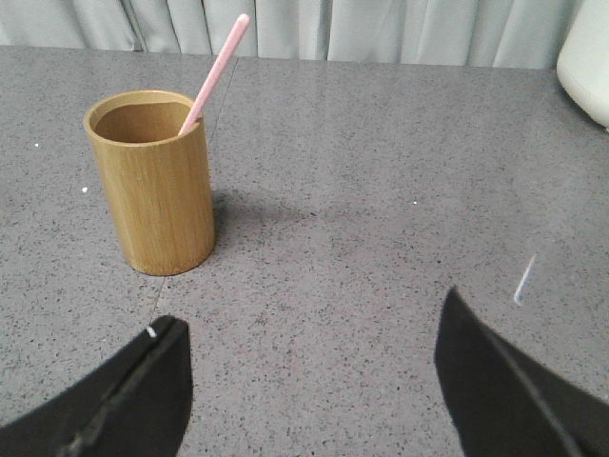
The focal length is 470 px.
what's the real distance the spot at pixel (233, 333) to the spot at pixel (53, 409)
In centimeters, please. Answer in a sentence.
The spot at pixel (53, 409) lies at a distance from the spot at pixel (233, 333) of about 29.1 centimeters.
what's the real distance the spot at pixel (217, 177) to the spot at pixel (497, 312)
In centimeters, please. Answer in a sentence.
The spot at pixel (497, 312) lies at a distance from the spot at pixel (217, 177) of about 30.2 centimeters.
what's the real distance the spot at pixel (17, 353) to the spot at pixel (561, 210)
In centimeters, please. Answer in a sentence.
The spot at pixel (561, 210) lies at a distance from the spot at pixel (17, 353) of about 50.0 centimeters.
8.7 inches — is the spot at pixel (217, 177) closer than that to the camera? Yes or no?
no
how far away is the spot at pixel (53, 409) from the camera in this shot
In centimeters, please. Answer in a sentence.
Seen from the camera, the spot at pixel (53, 409) lies at a depth of 7.4 centimeters.
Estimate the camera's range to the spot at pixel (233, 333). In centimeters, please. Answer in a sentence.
The z-distance from the camera to the spot at pixel (233, 333) is 35.9 centimeters.
